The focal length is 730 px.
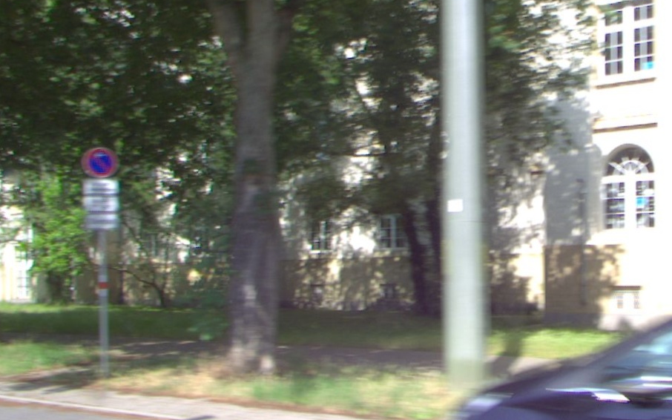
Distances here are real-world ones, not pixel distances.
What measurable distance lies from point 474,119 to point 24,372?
8.35m

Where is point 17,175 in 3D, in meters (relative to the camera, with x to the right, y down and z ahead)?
(-8.84, -0.84, 22.75)

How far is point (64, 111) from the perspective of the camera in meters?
19.9

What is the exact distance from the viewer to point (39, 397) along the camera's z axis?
9865 mm

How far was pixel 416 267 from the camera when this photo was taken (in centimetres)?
2554

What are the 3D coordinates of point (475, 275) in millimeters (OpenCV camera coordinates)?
(1612, 727, 8311)

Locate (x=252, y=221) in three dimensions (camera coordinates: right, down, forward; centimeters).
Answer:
(-112, 17, 1058)

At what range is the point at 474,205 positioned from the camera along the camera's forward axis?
8.39 metres

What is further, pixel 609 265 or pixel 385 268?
pixel 385 268

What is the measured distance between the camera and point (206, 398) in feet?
30.1

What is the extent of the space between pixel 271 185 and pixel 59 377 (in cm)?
423

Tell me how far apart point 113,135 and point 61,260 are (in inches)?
719

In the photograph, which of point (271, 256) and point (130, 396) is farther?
point (271, 256)

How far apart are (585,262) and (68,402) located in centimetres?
1407

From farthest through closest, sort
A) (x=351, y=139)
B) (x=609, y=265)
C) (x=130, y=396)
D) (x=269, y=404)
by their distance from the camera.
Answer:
(x=351, y=139) > (x=609, y=265) > (x=130, y=396) > (x=269, y=404)

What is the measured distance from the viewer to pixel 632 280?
18405 millimetres

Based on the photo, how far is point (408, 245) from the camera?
31.2m

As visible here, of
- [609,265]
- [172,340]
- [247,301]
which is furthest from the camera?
[609,265]

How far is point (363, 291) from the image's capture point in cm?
3228

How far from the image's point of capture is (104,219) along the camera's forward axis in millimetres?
11573

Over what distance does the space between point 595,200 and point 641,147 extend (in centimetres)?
184

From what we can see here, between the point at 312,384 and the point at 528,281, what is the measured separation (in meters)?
19.8

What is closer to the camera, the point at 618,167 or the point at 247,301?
the point at 247,301
